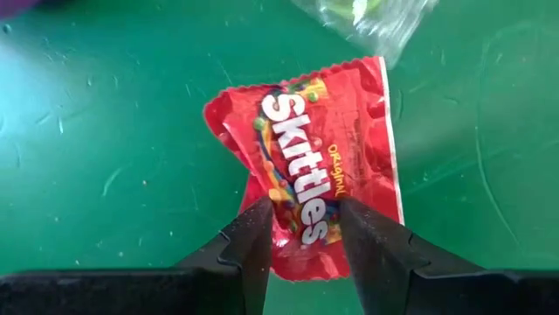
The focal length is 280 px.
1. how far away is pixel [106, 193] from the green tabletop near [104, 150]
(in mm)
21
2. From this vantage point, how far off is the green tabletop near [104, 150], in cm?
13.2
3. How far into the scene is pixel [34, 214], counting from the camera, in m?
0.140
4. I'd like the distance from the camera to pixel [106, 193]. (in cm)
13.3
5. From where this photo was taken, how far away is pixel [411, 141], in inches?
4.4
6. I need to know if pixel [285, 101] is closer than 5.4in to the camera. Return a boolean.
True
